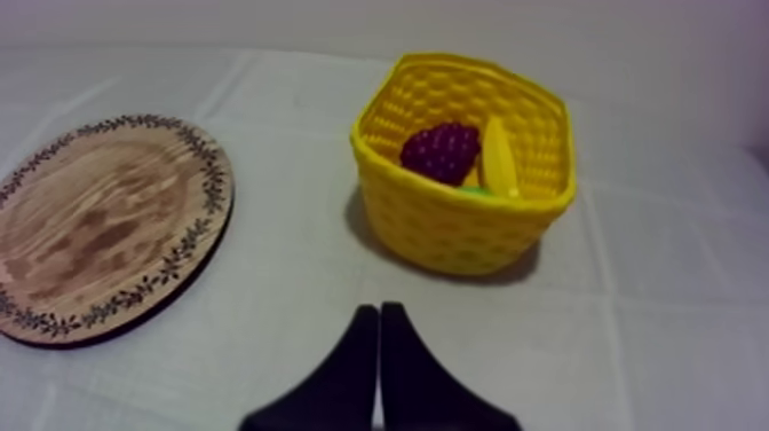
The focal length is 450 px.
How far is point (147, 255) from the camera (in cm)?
33.2
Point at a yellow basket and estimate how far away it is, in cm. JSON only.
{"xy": [457, 224], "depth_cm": 31.1}
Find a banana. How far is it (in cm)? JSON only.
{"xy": [501, 155], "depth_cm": 44.1}
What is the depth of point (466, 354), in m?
0.317
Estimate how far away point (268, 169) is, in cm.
43.3
